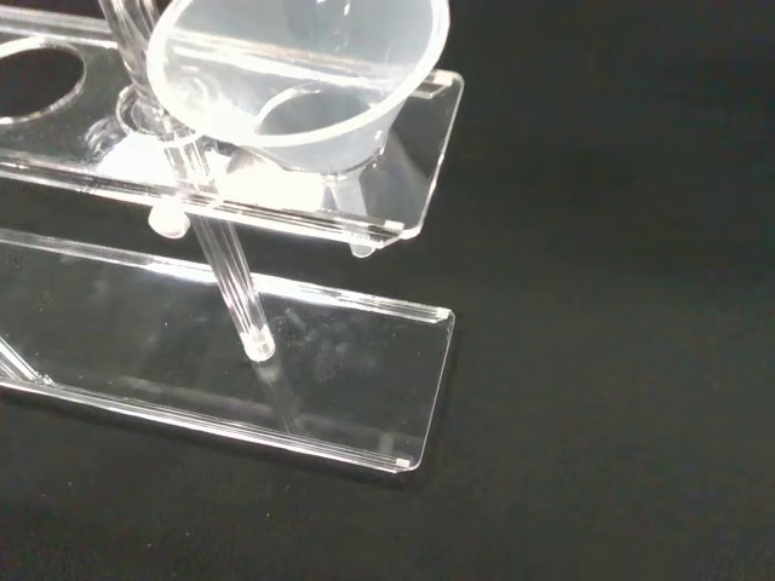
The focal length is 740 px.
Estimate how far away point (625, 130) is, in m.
0.492
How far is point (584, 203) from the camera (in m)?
0.457
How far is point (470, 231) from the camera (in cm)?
44.9
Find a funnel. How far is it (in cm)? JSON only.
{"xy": [303, 84], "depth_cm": 24.8}
